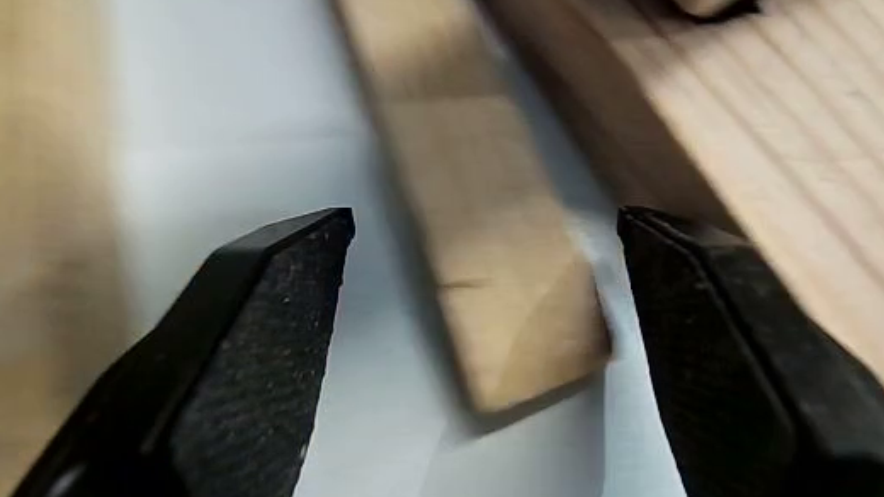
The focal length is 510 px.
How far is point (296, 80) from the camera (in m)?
0.12
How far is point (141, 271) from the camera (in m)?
0.10
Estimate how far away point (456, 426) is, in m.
0.09
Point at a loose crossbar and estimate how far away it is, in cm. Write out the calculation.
Pixel: (422, 85)
Edges: (377, 136), (514, 90)
Size in the image = √((514 − 377)² + (136 − 90)²) = 145 px
Physical size ≈ 3.2 cm
Distance = focal length × physical size / size in the image = 510 × 3.2 / 145 = 11.3 cm
